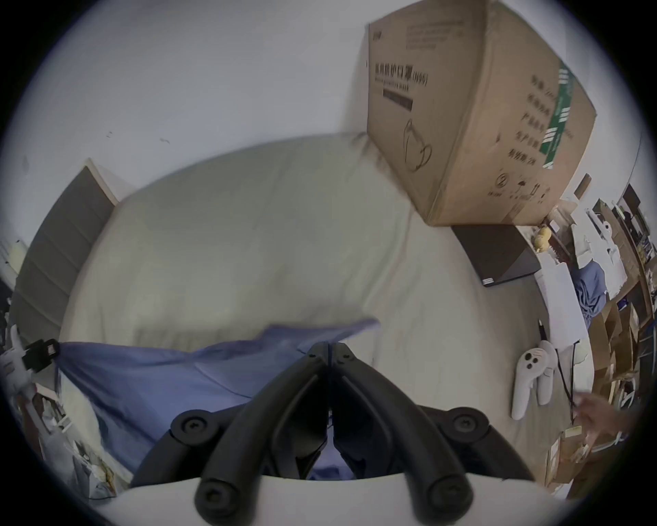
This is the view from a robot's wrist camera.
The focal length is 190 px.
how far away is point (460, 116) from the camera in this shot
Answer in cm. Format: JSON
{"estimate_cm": 20.5}
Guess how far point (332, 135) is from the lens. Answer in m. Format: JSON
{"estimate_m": 0.696}
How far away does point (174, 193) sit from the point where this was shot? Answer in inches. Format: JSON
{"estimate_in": 21.7}
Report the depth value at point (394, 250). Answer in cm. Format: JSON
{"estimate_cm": 35.2}
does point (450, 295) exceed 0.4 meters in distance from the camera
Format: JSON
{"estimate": false}
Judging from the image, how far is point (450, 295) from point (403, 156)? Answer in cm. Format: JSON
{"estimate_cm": 37.4}
